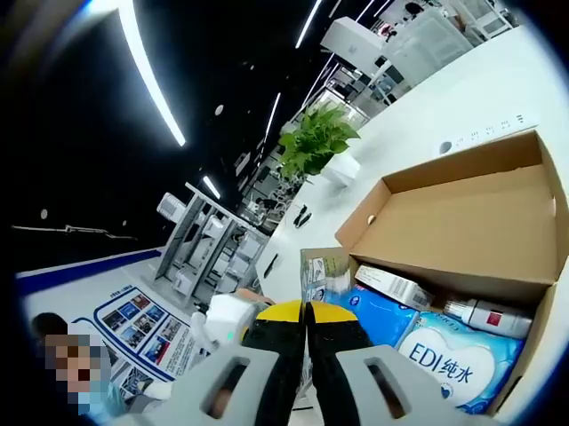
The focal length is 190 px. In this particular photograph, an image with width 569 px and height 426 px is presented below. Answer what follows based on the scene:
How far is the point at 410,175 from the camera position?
270 millimetres

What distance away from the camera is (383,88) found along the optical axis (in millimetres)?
3060

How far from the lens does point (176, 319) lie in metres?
1.557

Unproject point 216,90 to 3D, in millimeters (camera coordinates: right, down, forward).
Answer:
(-1323, -1990, 2219)

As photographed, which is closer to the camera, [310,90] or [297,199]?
[297,199]

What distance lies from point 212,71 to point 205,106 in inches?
24.83

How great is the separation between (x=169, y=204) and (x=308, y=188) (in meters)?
1.877

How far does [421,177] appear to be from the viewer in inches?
9.90

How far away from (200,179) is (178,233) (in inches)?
79.81

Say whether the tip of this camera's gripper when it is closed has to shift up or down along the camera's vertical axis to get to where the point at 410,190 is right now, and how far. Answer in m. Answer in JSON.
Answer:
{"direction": "up", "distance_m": 0.102}

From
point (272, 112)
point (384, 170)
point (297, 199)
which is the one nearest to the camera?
point (384, 170)

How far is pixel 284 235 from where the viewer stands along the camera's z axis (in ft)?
4.151

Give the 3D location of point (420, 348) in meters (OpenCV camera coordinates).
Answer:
(0.115, 0.126, 0.116)

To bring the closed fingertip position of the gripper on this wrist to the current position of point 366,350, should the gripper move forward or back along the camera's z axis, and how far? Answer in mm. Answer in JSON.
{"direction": "back", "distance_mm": 70}

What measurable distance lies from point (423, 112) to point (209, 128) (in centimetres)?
339.6

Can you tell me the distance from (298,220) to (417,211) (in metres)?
0.926

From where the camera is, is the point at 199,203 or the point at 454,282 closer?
the point at 454,282

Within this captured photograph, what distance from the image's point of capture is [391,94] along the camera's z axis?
9.375 feet

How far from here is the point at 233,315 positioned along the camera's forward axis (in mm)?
204

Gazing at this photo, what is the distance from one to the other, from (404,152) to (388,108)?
0.567 metres

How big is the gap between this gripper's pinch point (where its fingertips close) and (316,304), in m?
0.028

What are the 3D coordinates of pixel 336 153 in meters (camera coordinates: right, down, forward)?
(0.137, -0.240, 0.680)

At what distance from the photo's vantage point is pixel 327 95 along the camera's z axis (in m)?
4.792

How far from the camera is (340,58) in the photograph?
3.892 metres

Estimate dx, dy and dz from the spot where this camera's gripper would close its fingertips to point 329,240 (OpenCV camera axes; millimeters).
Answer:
(84, 23, 488)

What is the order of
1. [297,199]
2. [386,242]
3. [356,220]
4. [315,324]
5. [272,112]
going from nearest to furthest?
1. [315,324]
2. [386,242]
3. [356,220]
4. [297,199]
5. [272,112]

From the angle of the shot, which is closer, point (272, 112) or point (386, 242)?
point (386, 242)
